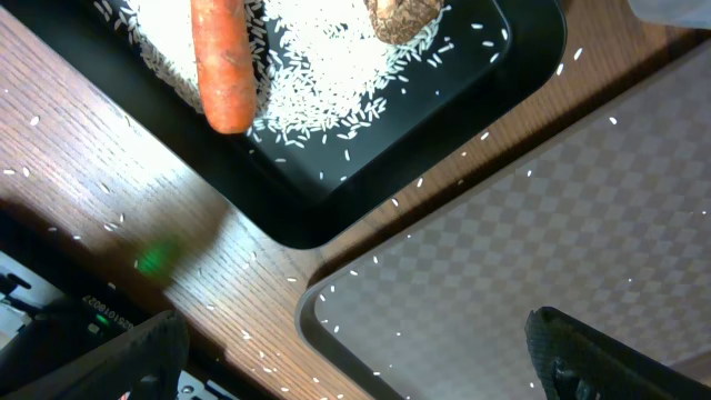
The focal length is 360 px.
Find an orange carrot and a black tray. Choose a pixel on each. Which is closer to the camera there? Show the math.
Orange carrot: at (226, 71), depth ≈ 17.8 cm
Black tray: at (302, 207), depth ≈ 24.2 cm
Depths: 17.8 < 24.2
Closer to the camera: orange carrot
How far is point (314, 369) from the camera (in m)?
0.328
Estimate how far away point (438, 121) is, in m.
0.214
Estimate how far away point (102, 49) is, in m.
0.185
